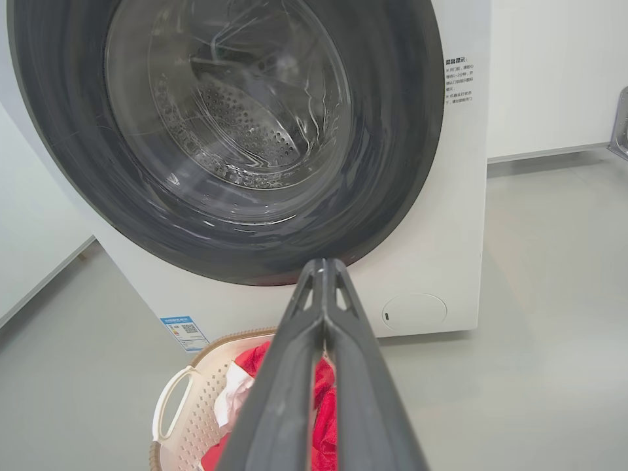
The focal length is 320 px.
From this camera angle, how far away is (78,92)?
427 millimetres

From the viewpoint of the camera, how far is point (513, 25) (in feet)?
2.785

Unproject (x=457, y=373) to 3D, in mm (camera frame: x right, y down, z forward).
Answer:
(262, 252, 554)

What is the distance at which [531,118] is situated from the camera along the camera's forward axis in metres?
0.946

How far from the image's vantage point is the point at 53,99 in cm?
42.6

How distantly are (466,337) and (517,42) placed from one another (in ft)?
2.659

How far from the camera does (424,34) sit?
34.6 cm

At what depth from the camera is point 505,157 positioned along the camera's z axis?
1.041 m

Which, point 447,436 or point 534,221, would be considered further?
point 534,221

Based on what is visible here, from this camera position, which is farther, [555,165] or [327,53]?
[555,165]

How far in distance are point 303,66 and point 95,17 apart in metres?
0.236

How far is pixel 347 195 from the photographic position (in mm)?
462

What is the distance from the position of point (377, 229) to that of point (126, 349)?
2.582ft

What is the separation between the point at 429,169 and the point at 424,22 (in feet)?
0.515

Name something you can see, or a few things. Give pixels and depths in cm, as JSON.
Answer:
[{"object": "basket", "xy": [195, 402], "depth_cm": 50.7}]

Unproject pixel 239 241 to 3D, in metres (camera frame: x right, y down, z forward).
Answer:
(-0.114, 0.009, 0.504)

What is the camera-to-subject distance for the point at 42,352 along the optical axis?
37.73 inches

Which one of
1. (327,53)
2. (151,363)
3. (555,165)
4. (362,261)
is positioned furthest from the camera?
(555,165)
